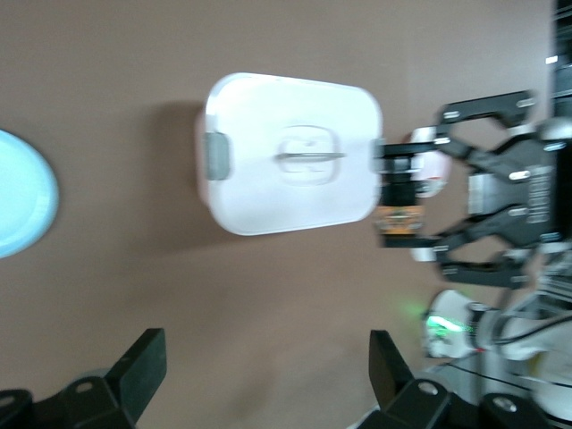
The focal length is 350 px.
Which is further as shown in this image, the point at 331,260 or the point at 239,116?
the point at 331,260

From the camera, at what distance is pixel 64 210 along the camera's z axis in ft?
1.730

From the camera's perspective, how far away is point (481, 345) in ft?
3.056

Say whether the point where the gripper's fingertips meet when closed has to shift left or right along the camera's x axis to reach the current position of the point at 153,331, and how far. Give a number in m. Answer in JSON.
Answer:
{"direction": "left", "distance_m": 0.047}

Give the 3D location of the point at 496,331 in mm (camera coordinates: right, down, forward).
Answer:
(549, 298, 907)

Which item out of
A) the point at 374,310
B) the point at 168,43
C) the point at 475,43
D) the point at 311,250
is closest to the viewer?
the point at 168,43

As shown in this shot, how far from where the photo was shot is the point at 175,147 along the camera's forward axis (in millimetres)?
600

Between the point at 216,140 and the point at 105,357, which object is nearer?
the point at 216,140

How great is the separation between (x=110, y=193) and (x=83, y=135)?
96 millimetres

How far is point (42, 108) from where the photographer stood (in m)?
0.497

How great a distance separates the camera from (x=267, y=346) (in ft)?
2.473

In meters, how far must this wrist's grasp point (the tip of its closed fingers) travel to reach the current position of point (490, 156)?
0.230

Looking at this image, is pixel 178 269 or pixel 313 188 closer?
pixel 313 188

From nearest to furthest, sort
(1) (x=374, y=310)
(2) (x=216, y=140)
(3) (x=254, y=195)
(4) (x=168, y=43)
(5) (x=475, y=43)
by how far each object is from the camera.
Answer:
(2) (x=216, y=140)
(3) (x=254, y=195)
(4) (x=168, y=43)
(1) (x=374, y=310)
(5) (x=475, y=43)

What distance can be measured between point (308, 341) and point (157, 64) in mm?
652

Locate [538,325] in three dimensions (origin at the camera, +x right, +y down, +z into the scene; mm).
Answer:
(604, 260, 831)

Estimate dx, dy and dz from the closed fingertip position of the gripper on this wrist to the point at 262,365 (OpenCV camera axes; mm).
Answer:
(-47, 258, 589)

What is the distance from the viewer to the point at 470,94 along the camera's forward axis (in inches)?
39.77

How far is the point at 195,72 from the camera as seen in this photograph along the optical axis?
0.600m

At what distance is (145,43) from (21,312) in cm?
45.7

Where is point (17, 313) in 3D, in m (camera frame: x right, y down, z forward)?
(-0.406, 0.142, 0.513)

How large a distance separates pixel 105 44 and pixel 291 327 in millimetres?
641

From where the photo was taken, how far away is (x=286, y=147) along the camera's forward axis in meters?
0.540

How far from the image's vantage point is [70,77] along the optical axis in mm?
508

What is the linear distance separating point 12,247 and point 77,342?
0.600 feet

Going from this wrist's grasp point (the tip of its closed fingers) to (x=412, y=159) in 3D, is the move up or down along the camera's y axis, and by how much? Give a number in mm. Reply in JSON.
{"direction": "up", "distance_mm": 113}

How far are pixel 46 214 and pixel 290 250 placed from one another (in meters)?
0.445
